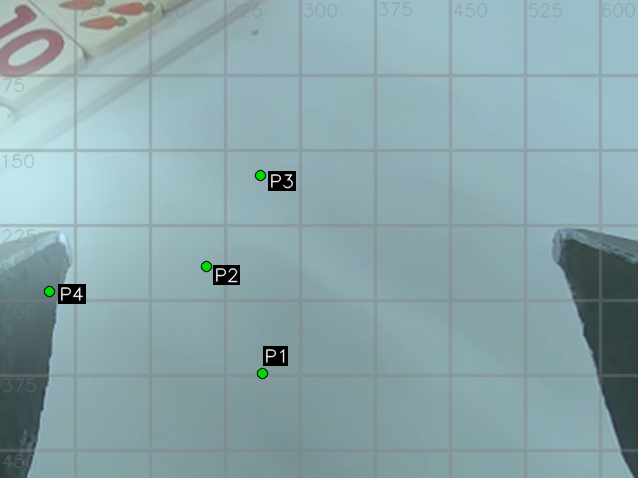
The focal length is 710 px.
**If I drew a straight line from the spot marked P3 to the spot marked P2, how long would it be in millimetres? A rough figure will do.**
30

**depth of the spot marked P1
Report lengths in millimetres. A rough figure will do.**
156

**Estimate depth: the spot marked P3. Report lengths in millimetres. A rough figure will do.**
183

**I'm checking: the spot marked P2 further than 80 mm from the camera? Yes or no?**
Yes

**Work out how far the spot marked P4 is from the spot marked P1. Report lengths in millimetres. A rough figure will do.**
72

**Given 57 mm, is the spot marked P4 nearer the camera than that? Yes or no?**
No

